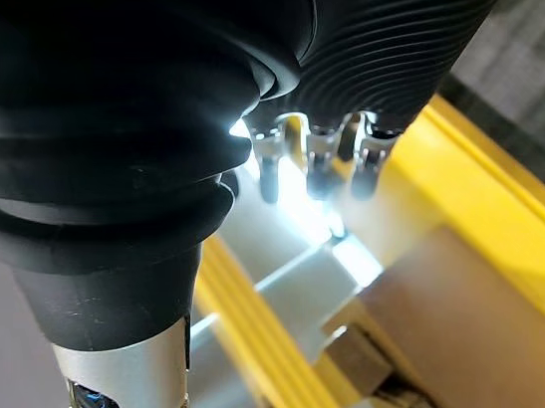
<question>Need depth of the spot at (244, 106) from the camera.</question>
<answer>2.7 in</answer>
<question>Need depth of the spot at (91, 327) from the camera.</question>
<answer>2.6 in</answer>
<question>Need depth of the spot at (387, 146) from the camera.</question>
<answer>5.4 in</answer>
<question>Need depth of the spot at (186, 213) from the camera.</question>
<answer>2.5 in</answer>
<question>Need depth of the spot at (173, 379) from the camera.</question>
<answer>3.6 in</answer>
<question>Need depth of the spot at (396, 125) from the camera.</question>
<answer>4.5 in</answer>
